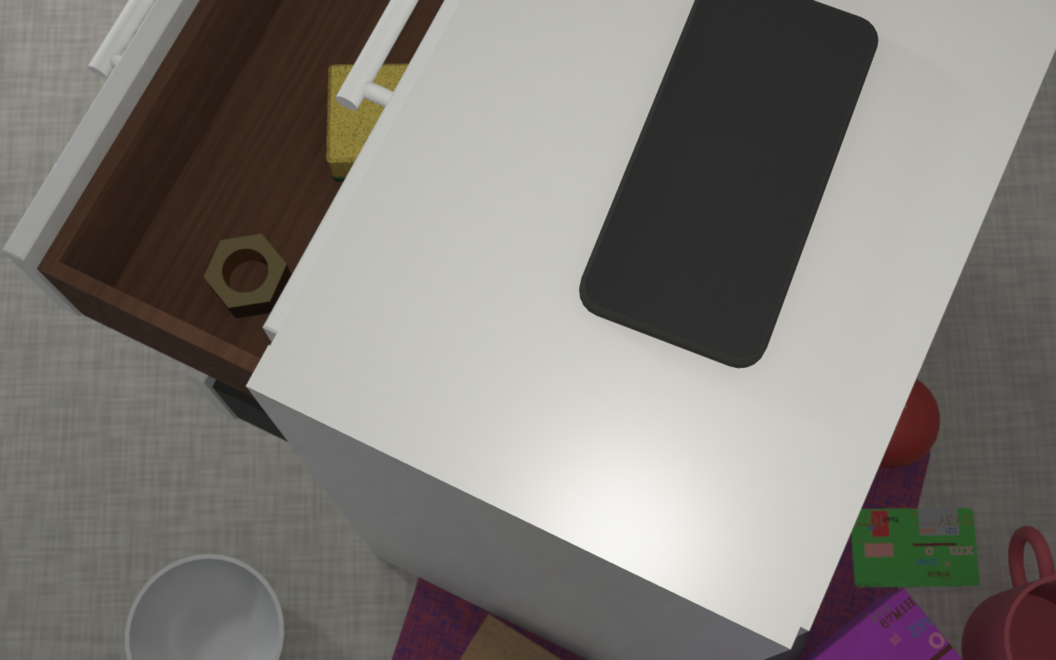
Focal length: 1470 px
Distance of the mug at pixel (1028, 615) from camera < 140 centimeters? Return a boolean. True
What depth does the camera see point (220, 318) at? That's 79.9 centimeters.
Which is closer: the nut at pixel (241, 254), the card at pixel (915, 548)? That would be the nut.
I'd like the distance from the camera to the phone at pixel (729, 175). That's 56.5 centimeters.
